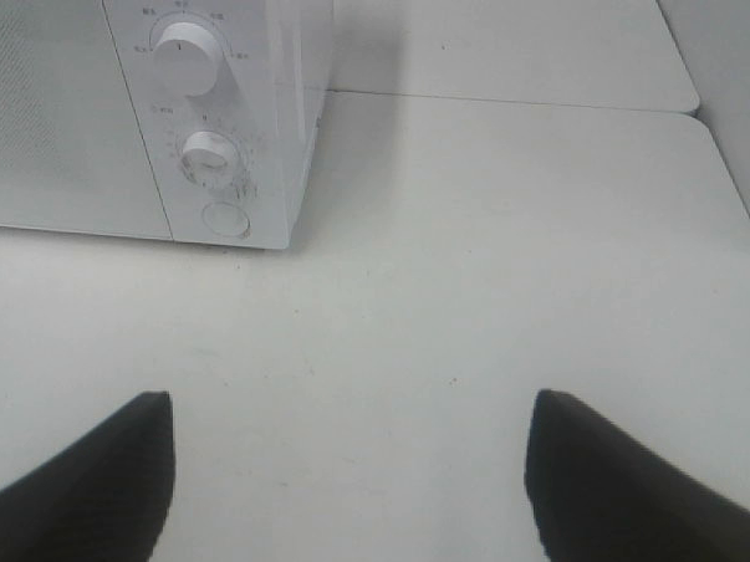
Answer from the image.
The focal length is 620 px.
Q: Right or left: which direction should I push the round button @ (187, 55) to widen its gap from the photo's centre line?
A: left
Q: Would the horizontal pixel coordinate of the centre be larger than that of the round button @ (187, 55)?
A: yes
